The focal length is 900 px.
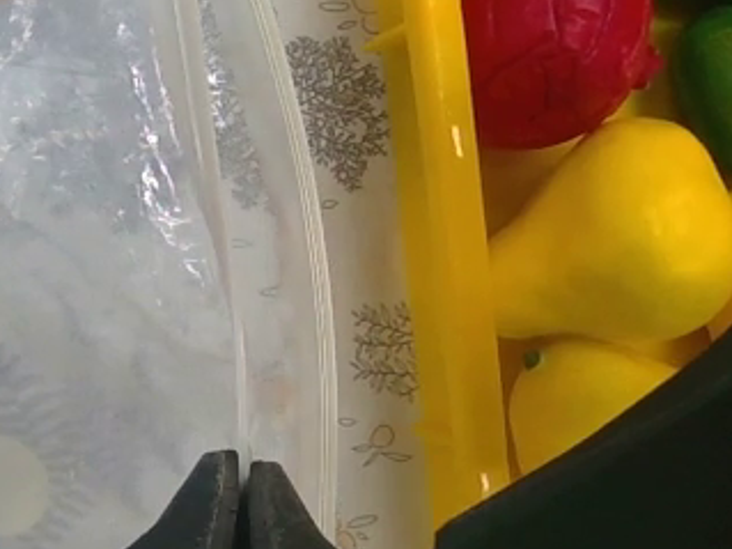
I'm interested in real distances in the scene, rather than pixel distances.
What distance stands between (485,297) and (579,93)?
0.063 metres

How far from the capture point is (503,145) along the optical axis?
0.282 metres

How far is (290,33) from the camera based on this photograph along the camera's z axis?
0.296m

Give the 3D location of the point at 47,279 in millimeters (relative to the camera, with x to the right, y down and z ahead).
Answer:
(-98, 1, 268)

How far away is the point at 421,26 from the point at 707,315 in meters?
0.124

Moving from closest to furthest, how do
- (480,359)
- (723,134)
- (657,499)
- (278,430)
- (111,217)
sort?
(657,499), (480,359), (111,217), (278,430), (723,134)

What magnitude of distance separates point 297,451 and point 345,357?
0.118 ft

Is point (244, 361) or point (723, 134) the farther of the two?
point (723, 134)

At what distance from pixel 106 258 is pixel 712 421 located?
7.04 inches

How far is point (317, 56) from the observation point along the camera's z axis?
0.984 ft

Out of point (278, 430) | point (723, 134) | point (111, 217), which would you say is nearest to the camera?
point (111, 217)

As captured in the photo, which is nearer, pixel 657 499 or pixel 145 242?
pixel 657 499

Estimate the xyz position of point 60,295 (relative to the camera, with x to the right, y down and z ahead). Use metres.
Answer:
(-0.094, 0.006, 0.270)

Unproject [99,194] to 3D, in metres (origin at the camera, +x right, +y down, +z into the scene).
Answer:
(-0.082, -0.025, 0.274)

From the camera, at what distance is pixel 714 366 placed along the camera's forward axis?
17.9 centimetres

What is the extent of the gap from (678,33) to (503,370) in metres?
0.132

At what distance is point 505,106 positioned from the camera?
0.876ft

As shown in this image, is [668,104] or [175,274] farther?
[668,104]

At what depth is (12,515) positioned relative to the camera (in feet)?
0.869

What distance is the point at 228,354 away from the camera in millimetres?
290

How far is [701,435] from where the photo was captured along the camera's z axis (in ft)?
0.584

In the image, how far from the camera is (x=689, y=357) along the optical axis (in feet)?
1.155

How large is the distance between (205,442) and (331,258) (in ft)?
0.241
